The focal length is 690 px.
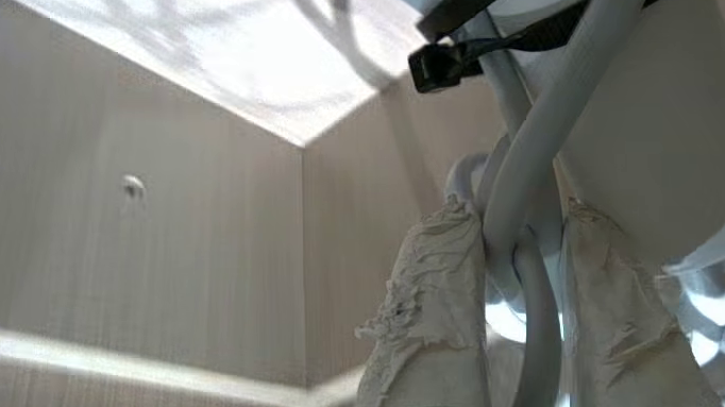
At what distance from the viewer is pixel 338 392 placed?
0.913 feet

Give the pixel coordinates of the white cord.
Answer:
(538, 149)

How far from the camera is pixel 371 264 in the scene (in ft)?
0.907

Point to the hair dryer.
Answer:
(671,126)

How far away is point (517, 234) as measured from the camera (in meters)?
0.113

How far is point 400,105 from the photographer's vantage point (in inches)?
11.32
